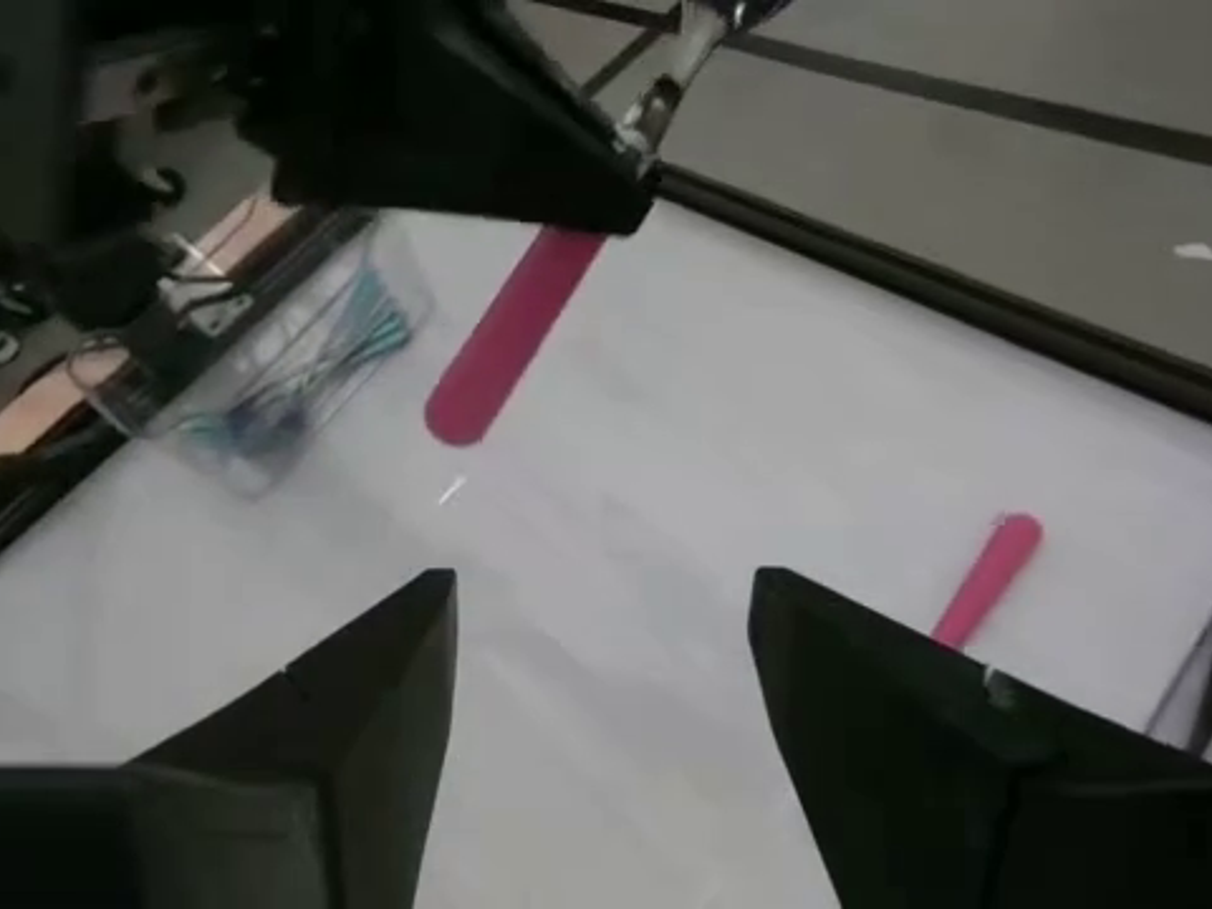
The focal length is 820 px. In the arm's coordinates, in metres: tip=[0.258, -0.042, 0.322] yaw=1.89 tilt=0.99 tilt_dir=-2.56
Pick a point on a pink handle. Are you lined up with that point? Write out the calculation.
Pink handle: at (478, 382)
Where the gripper would land if lowered straight down: (814, 878)
Error right in the picture ≈ -0.049 m
Error up in the picture ≈ 0.096 m
Picture right, in the arm's axes = (cos(yaw), sin(yaw)) = (cos(1.89), sin(1.89)) = (-0.314, 0.949)
Picture up, in the arm's axes = (-sin(yaw), cos(yaw)) = (-0.949, -0.314)
Move = error right × picture right + error up × picture up = -0.049 × (-0.314, 0.949) + 0.096 × (-0.949, -0.314) = (-0.076, -0.077) m
Target = tip + move = (0.258, -0.042) + (-0.076, -0.077) = (0.182, -0.119) m
Distance to move = √((-0.076)² + (-0.077)²) = 0.108 m
Lined up (within 0.02 m)? 0.108 ≥ 0.02, so no
